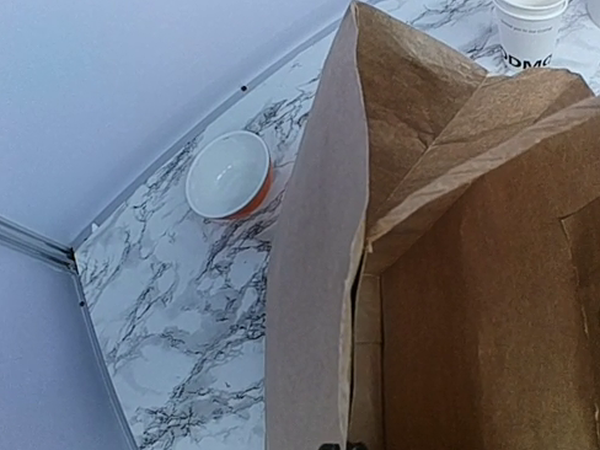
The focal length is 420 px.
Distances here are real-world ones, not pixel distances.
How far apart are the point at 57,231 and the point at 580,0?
3.048 ft

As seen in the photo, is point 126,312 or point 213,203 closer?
point 213,203

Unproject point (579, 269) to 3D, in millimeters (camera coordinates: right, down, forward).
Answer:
(133, 20, 166)

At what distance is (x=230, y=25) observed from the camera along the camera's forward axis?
1.823ft

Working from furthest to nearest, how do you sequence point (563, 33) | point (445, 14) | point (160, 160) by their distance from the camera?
1. point (160, 160)
2. point (445, 14)
3. point (563, 33)

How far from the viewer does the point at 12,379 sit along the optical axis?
0.428 m

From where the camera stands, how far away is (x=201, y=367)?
47.6 centimetres

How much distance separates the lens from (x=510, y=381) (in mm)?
187

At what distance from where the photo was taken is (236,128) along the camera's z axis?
0.596m

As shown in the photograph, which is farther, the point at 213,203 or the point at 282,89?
the point at 282,89

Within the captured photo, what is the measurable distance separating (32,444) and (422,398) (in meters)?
0.459

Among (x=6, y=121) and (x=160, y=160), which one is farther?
(x=160, y=160)

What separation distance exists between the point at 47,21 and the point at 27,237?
0.364m

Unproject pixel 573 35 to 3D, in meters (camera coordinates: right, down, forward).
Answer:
(0.367, -0.268, 0.442)

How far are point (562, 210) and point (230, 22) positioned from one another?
0.527 metres

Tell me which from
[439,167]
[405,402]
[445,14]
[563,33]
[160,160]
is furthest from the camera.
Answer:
[160,160]

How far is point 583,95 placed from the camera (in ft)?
0.496

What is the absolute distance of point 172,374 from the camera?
1.601 ft

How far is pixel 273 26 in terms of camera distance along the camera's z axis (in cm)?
59.3

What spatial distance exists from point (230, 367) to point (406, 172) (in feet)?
1.139

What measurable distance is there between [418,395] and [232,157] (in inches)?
15.05

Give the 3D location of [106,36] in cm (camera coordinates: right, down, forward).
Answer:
(-26.0, -25.0, 47.5)

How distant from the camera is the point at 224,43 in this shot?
57.6 centimetres
